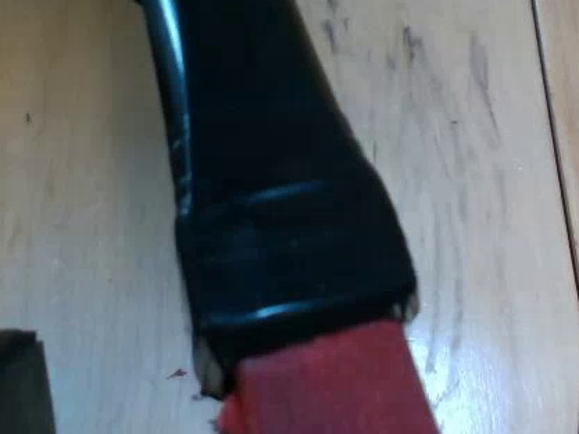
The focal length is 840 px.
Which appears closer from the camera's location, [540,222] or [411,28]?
[540,222]

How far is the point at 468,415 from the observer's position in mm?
246

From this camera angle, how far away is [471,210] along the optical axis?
26.7 centimetres

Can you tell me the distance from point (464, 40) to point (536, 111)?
0.035 meters

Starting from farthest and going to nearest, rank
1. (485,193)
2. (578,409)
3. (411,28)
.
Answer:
(411,28) > (485,193) > (578,409)

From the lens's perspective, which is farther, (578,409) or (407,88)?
(407,88)

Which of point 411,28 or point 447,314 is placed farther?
point 411,28

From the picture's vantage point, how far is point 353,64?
0.287 m

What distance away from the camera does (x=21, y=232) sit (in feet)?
0.909

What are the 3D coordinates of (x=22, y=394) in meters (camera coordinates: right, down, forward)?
(-0.034, 0.023, 0.109)

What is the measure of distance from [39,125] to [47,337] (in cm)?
7.4

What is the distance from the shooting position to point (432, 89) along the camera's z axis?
28.1 centimetres

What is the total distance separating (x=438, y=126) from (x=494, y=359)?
78mm

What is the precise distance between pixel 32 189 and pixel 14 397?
0.186 m

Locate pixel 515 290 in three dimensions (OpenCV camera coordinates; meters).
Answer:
(0.069, 0.022, 0.257)

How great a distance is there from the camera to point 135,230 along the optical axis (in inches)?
10.79

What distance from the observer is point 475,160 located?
272 millimetres

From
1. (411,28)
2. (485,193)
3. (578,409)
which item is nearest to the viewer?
(578,409)

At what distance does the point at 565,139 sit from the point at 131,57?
0.150 m

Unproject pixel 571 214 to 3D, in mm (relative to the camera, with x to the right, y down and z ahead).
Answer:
(88, -1, 263)

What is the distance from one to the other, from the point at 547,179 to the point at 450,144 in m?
0.032

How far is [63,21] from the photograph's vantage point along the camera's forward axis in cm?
30.3

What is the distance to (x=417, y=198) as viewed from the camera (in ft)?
0.884
